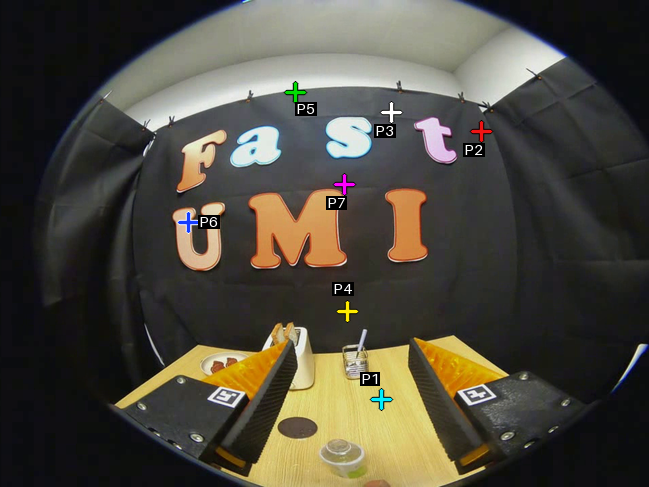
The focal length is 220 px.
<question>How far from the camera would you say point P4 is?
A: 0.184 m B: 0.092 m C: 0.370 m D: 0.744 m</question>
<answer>D</answer>
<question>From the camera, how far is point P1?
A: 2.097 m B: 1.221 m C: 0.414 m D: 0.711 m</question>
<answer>C</answer>
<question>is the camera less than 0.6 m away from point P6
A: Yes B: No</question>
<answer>B</answer>
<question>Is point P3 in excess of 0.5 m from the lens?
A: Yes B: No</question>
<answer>A</answer>
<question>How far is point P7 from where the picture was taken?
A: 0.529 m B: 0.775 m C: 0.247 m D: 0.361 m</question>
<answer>B</answer>
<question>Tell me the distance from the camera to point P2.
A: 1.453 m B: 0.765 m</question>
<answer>B</answer>
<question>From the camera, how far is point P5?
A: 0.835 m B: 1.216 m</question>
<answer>A</answer>
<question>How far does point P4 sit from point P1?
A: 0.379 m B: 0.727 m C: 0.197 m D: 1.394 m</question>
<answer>A</answer>
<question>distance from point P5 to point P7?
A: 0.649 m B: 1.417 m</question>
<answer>A</answer>
